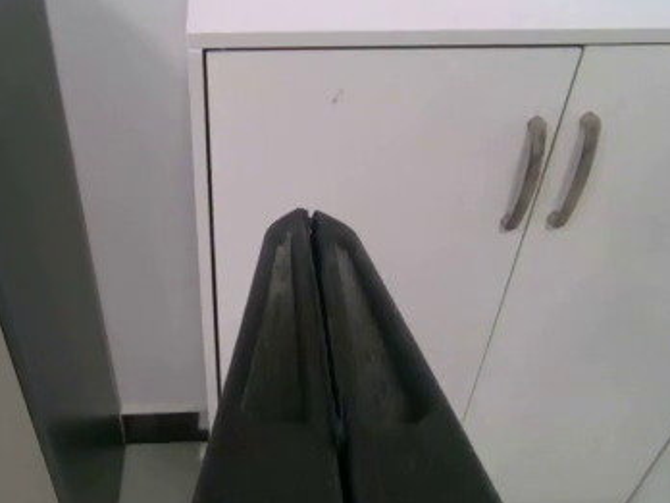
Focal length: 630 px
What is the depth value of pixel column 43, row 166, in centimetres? It's about 58.4 cm away.
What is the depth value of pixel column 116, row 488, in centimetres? It's about 91.9 cm away.
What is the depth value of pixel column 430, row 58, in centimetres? It's about 41.3 cm away.
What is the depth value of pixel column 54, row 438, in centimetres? It's about 60.5 cm away.
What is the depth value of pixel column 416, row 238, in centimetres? It's about 50.1 cm away.
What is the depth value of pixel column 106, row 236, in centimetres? It's about 77.6 cm away.
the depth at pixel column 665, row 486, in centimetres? That's 104.7 cm.
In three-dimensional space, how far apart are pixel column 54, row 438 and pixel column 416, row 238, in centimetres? Roughly 40.7 cm in a straight line.
